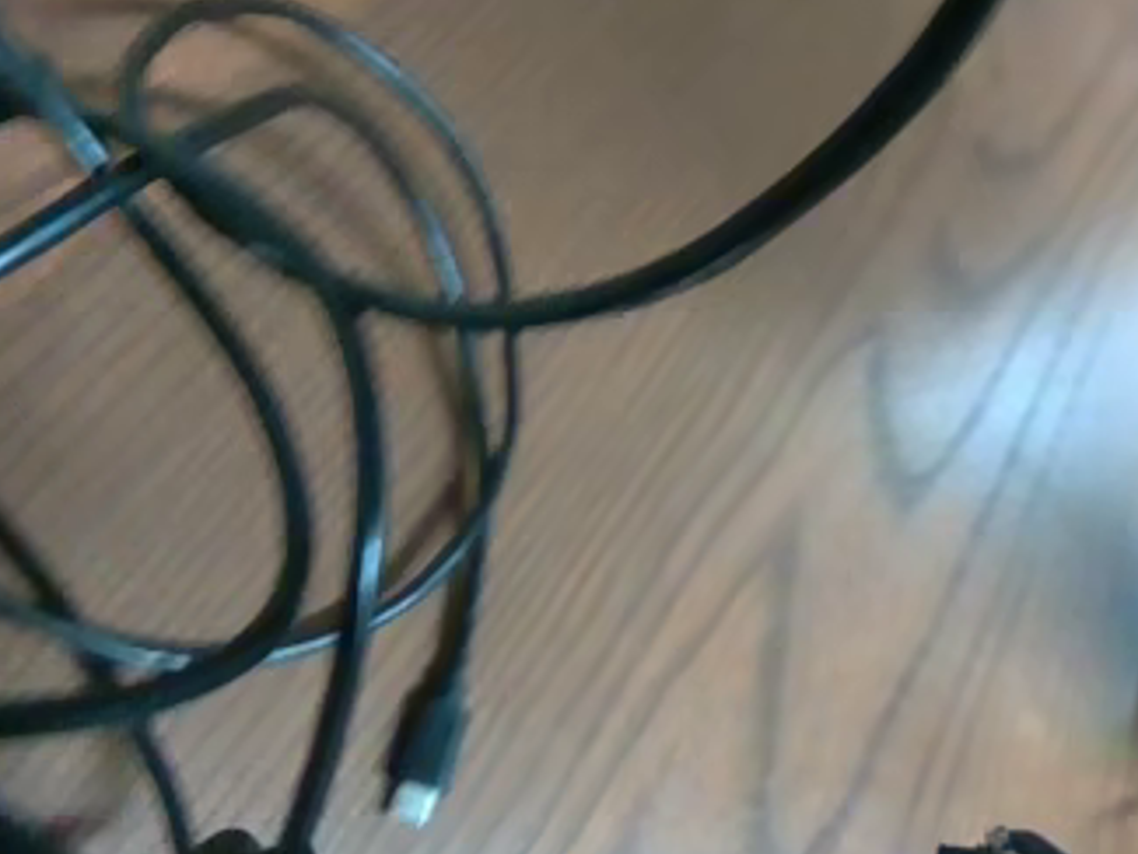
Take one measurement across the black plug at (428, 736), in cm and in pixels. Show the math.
Actual size: about 3.4 cm
Opposite edges: (405, 819), (447, 671)
Size in the image = sqrt((447 - 405)^2 + (819 - 671)^2) = 154 px
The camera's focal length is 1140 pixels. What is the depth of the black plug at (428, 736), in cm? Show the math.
Depth = focal length * actual size / size in the image = 1140 * 3.4 / 154 = 25.2 cm
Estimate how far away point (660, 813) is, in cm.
28.4
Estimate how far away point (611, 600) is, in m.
0.294
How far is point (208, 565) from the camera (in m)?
0.237
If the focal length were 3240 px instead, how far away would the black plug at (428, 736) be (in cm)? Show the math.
Depth = focal length * actual size / size in the image = 3240 * 3.4 / 154 = 71.5 cm
